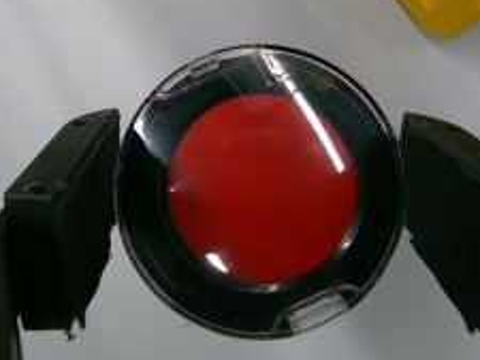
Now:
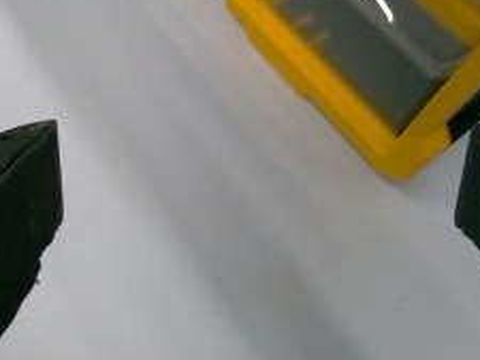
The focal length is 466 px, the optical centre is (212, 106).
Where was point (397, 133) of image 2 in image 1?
out of view
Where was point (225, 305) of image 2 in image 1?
hidden
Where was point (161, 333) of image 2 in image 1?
hidden
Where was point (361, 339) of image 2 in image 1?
hidden
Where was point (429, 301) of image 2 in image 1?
hidden
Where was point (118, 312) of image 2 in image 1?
hidden
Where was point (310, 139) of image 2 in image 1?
out of view
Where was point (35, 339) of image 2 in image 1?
hidden
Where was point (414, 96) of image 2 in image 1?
out of view
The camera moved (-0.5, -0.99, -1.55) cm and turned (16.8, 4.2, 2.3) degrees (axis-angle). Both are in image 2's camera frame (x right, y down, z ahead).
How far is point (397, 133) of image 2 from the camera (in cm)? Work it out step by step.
In image 1: out of view, so can't triangulate
Depth by eye ≈ 24.2 cm
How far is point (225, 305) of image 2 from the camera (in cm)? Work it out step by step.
In image 1: hidden, so can't triangulate
Depth by eye ≈ 22.5 cm
